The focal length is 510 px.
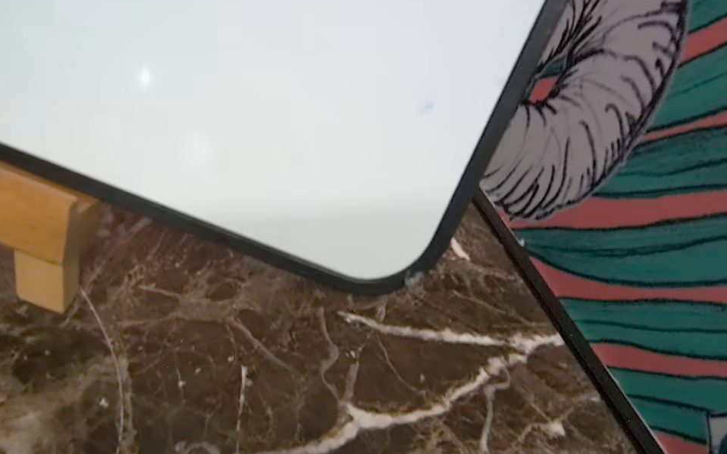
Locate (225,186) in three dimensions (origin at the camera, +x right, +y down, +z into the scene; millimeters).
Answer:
(-45, -12, 160)

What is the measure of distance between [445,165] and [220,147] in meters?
0.068

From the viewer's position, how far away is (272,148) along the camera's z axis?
15.8cm

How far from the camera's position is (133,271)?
0.201 metres

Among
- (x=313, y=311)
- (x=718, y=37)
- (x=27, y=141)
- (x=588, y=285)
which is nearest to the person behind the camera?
(x=27, y=141)

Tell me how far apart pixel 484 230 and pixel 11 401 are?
0.841 feet

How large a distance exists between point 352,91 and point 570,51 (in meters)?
0.281

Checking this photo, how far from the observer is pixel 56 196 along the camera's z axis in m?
0.137

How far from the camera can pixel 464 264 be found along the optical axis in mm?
291

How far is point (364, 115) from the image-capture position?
15.7cm

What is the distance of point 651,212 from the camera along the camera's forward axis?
1.105 ft

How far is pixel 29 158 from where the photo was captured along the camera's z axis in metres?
0.152

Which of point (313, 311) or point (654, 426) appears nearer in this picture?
point (313, 311)

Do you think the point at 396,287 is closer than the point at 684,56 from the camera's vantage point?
Yes

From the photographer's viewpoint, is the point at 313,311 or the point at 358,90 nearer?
the point at 358,90

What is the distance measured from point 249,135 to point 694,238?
26.4cm

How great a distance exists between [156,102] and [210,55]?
0.021m

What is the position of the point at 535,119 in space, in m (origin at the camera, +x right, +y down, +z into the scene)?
(0.117, -0.070, 0.412)

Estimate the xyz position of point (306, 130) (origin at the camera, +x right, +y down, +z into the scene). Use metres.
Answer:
(-0.018, -0.027, 0.157)

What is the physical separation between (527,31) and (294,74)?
0.206 feet

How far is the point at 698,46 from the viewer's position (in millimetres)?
323

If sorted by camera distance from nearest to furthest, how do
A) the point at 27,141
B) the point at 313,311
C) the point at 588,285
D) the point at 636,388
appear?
the point at 27,141
the point at 313,311
the point at 636,388
the point at 588,285

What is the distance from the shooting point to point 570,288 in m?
0.379
